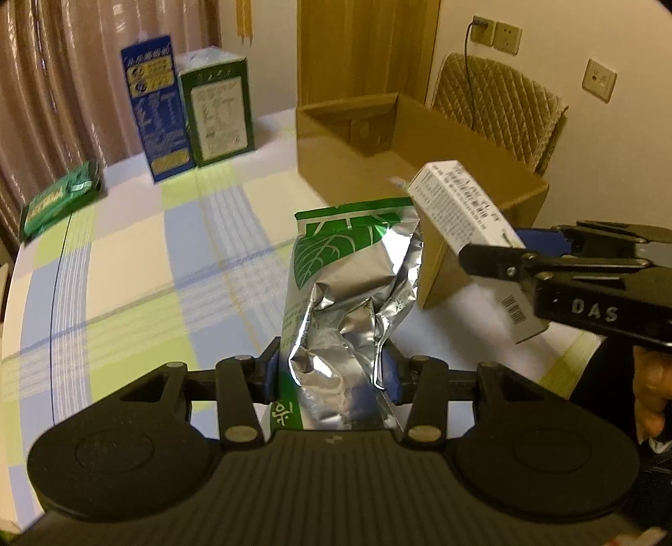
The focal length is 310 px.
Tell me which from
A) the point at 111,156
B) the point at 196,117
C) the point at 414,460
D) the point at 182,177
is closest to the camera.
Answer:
the point at 414,460

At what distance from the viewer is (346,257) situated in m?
0.140

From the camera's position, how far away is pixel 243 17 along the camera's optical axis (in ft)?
2.564

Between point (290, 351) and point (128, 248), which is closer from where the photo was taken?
point (290, 351)

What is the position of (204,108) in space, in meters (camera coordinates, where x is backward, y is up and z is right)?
(-0.479, 0.291, -0.234)

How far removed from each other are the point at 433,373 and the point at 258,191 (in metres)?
0.478

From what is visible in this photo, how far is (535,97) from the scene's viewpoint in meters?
0.596

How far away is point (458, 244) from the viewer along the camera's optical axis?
18.4 centimetres

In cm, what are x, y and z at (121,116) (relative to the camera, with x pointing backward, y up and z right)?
(-107.8, 70.7, -98.8)

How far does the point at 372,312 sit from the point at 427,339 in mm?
233

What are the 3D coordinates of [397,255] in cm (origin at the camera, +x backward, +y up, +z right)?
(-14.3, 0.6, 2.9)

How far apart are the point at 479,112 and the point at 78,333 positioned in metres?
1.048

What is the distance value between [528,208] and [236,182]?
0.470 meters

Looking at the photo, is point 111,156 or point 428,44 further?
point 111,156

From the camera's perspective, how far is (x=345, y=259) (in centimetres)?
14.0

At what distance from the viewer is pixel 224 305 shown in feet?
1.192

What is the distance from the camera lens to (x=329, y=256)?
142 millimetres

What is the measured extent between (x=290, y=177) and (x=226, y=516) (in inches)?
21.56

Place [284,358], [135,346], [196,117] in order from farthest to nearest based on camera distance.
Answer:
[196,117] → [135,346] → [284,358]

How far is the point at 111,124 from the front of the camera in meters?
1.067

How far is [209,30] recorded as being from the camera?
1030mm

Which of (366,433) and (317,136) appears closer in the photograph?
(366,433)

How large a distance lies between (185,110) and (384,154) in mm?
395
